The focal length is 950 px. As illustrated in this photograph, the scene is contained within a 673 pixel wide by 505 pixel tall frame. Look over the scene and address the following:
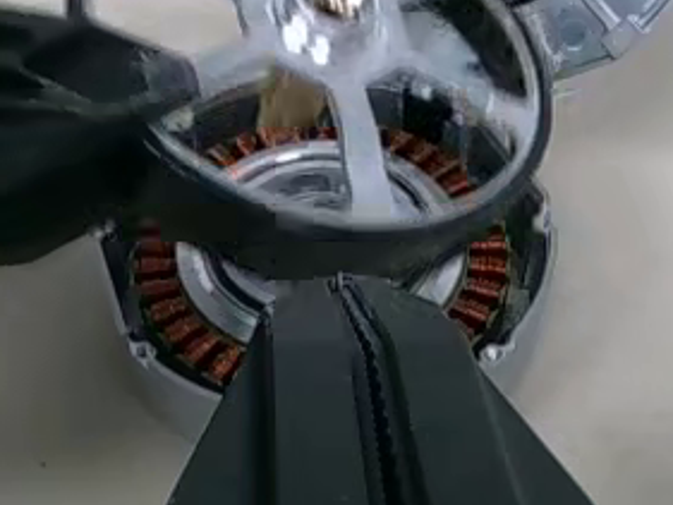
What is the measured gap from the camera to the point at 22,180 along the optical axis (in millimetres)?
114

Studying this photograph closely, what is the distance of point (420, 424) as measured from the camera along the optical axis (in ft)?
0.23

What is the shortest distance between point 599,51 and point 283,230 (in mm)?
106

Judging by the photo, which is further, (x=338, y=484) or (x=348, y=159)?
(x=348, y=159)

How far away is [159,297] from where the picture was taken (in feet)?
0.60

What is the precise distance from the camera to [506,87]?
150 millimetres

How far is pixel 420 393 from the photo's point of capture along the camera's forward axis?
73 mm

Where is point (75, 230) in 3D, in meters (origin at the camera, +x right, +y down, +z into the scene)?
(-0.036, -0.003, 0.129)

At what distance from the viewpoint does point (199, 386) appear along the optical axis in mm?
173

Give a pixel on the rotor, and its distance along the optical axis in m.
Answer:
(310, 70), 0.139 m

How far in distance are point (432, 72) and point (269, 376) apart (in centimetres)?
8.7

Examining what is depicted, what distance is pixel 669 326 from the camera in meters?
0.20

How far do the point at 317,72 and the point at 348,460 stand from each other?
82 millimetres

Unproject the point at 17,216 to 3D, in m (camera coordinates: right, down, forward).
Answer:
(-0.042, -0.005, 0.121)

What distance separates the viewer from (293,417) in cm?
7.0

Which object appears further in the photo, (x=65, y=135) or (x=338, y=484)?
(x=65, y=135)
